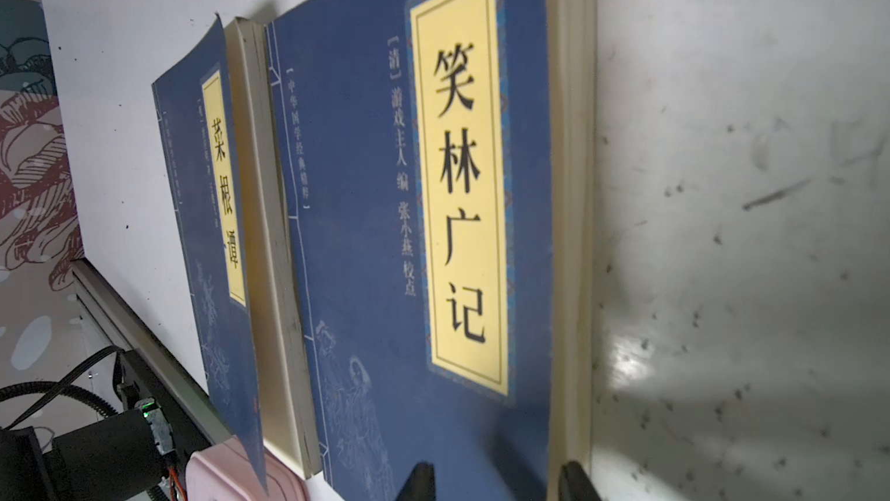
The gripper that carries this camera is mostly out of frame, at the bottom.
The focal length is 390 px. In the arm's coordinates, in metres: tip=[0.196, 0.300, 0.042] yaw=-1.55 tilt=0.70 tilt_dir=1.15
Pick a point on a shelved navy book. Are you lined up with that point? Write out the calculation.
Shelved navy book: at (194, 87)
Spot straight below the gripper: (511, 463)
Gap right in the picture ~ -0.177 m
Gap up in the picture ~ 0.105 m
Picture right, in the arm's axes = (cos(yaw), sin(yaw)) = (cos(-1.55), sin(-1.55)) = (0.021, -1.000)
Picture up, in the arm's axes = (-sin(yaw), cos(yaw)) = (1.000, 0.021)
Move = gap right * picture right + gap up * picture up = -0.177 * (0.021, -1.000) + 0.105 * (1.000, 0.021) = (0.101, 0.179) m
Goal = tip + move = (0.196, 0.300) + (0.101, 0.179) = (0.297, 0.479) m
Distance to move = sqrt(0.101**2 + 0.179**2) = 0.206 m
Lined up (within 0.02 m)? 0.206 >= 0.02, so no
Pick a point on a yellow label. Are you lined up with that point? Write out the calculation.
Yellow label: at (454, 31)
Spot straight below the gripper: (511, 463)
Gap right in the picture ~ -0.019 m
Gap up in the picture ~ 0.099 m
Picture right, in the arm's axes = (cos(yaw), sin(yaw)) = (cos(-1.55), sin(-1.55)) = (0.021, -1.000)
Picture up, in the arm's axes = (-sin(yaw), cos(yaw)) = (1.000, 0.021)
Move = gap right * picture right + gap up * picture up = -0.019 * (0.021, -1.000) + 0.099 * (1.000, 0.021) = (0.099, 0.021) m
Goal = tip + move = (0.196, 0.300) + (0.099, 0.021) = (0.295, 0.321) m
Distance to move = sqrt(0.099**2 + 0.021**2) = 0.101 m
Lined up (within 0.02 m)? 0.101 >= 0.02, so no
